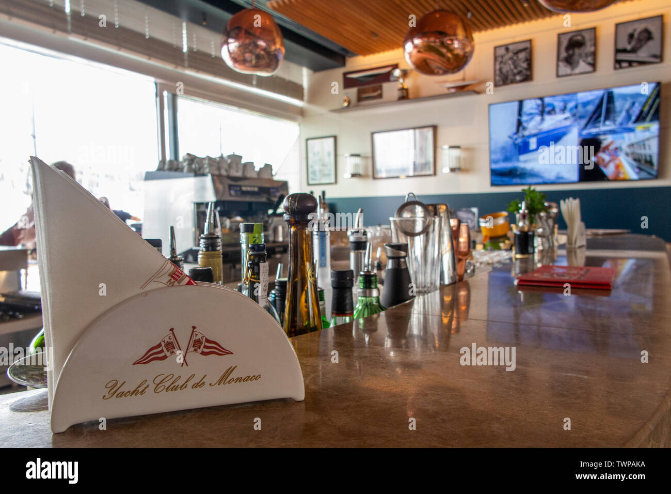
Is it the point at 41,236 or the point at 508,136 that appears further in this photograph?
the point at 508,136

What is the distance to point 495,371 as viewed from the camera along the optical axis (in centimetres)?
61

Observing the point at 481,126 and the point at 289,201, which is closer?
the point at 289,201

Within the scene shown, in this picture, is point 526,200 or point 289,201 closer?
point 289,201

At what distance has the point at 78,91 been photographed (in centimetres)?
472

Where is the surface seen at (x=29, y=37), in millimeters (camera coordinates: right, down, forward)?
(-2765, -1888, 4277)

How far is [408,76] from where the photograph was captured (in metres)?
6.84

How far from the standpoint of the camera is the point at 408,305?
3.67 ft

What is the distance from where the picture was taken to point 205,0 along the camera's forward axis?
509 cm

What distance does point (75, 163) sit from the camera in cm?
464

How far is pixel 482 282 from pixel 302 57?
6.31m

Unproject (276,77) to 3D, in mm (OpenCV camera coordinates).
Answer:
(-892, -2558, 7137)

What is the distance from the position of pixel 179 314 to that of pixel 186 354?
0.14 feet

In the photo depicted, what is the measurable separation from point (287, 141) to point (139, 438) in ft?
25.3

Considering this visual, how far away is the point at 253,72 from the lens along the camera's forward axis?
2.71m

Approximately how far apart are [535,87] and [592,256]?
4430 millimetres

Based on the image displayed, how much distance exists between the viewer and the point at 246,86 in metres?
6.59

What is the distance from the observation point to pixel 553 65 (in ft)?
19.2

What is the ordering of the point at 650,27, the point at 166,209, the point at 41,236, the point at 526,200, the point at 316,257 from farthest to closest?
the point at 650,27, the point at 166,209, the point at 526,200, the point at 316,257, the point at 41,236

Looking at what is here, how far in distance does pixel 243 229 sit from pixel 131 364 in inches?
18.7

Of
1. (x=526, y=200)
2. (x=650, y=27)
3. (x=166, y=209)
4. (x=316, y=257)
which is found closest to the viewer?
(x=316, y=257)

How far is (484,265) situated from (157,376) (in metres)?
1.85

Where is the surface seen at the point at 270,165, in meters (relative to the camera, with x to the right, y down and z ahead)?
(-0.63, -0.79, 4.56)
